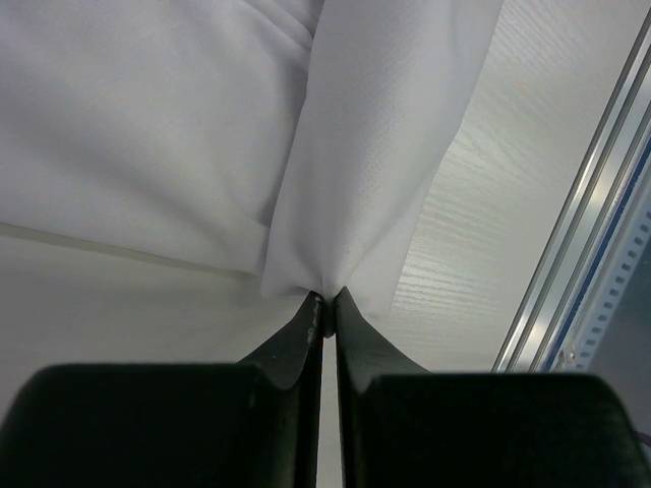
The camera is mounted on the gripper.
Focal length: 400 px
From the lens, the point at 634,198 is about 0.289 m away.
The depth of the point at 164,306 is 0.142 m.
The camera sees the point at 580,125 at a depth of 0.236 m.
